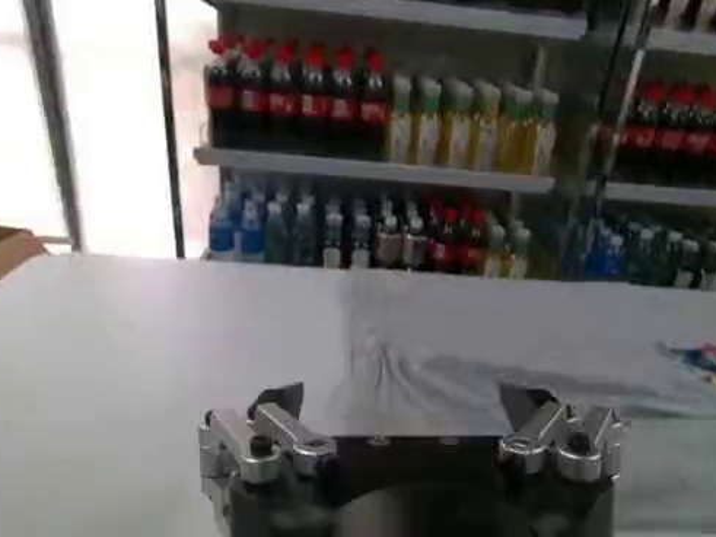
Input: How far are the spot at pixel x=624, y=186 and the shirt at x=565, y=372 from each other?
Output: ~103.1cm
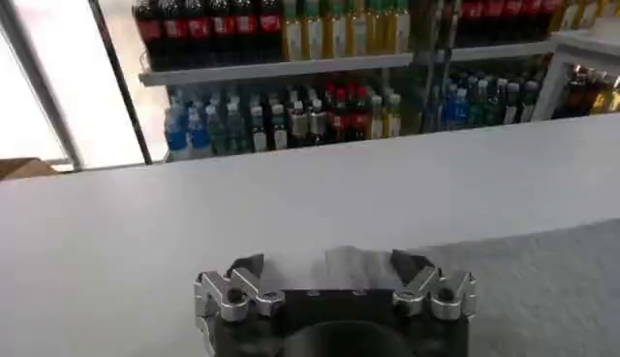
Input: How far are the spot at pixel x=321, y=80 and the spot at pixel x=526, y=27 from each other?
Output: ~75.3cm
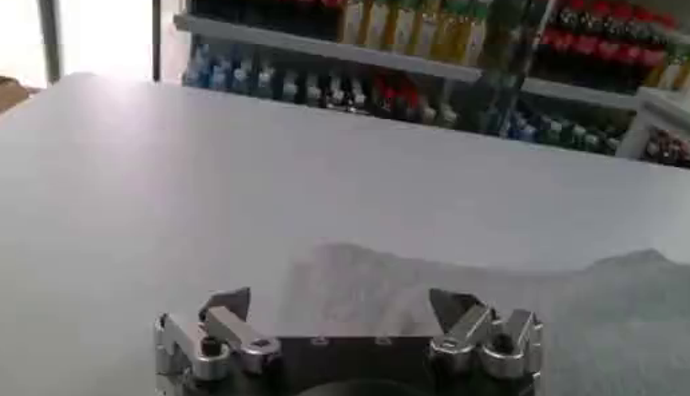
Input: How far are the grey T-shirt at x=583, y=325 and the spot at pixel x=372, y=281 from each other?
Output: ~13.8cm
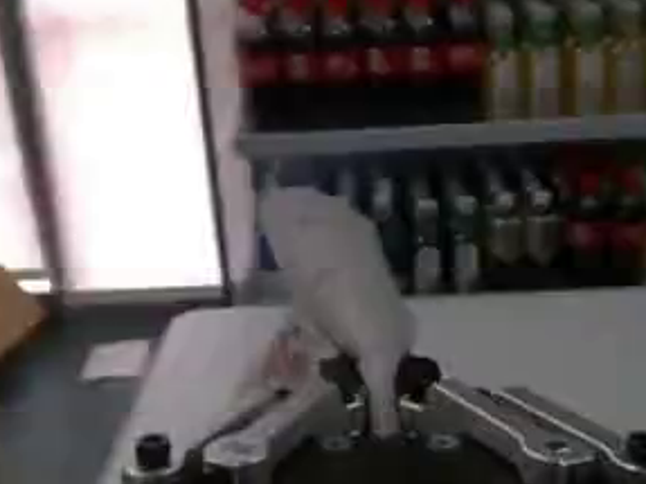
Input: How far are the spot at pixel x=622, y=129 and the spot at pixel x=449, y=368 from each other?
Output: ~91.8cm
